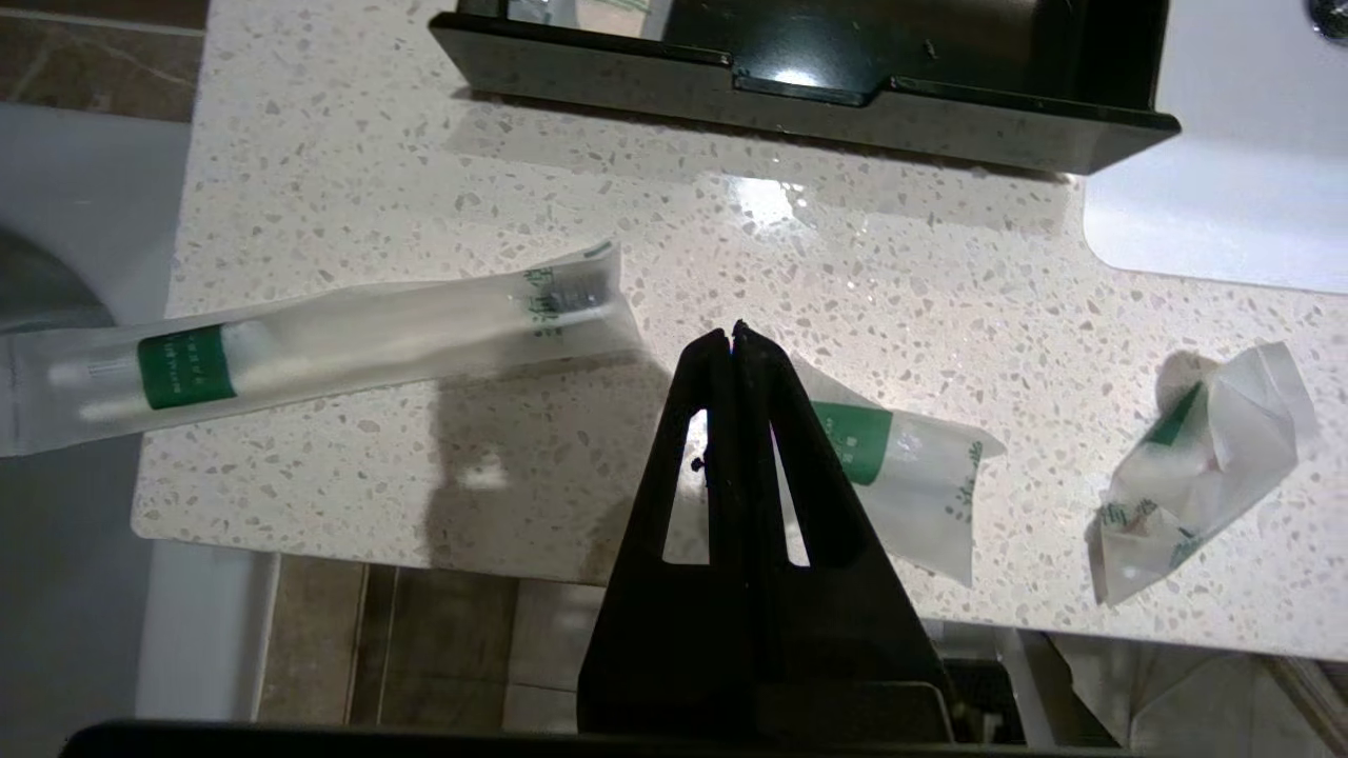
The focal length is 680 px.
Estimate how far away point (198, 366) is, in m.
0.22
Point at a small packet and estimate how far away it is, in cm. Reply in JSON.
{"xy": [906, 464], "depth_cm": 19.4}
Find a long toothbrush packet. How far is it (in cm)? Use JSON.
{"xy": [317, 353], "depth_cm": 21.9}
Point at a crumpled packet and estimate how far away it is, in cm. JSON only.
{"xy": [1201, 464], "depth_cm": 21.7}
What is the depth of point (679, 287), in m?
0.23
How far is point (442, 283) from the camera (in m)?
0.22
